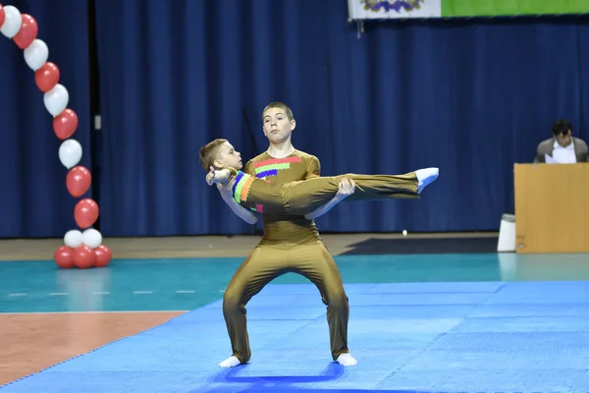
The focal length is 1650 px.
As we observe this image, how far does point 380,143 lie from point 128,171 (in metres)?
3.37

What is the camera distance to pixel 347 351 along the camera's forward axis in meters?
7.56

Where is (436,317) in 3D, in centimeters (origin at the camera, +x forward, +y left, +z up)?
(986, -85, -72)

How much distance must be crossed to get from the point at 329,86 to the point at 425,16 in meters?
1.70

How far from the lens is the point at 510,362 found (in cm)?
739

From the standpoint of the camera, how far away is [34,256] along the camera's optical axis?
58.7ft

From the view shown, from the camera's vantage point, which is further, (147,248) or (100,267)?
(147,248)

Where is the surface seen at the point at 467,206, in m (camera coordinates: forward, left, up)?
(20.29, -2.13, -0.13)

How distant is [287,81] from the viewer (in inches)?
810

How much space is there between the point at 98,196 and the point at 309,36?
3.54 meters

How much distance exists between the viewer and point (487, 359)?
7557 millimetres

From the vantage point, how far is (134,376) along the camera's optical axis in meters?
7.30

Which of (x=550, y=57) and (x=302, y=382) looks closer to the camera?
(x=302, y=382)

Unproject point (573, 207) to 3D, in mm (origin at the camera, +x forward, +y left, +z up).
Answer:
(15793, -2673, -108)

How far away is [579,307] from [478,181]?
1004cm

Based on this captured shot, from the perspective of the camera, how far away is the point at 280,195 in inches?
284

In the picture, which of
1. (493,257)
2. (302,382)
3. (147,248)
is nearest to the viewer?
(302,382)

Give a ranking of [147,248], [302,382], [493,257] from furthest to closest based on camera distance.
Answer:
[147,248]
[493,257]
[302,382]

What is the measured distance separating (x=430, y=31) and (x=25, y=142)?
5507mm

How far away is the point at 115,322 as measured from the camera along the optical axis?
10268 mm

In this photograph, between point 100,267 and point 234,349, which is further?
point 100,267

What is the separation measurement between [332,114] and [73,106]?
333cm

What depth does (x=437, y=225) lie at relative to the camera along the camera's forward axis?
2037cm
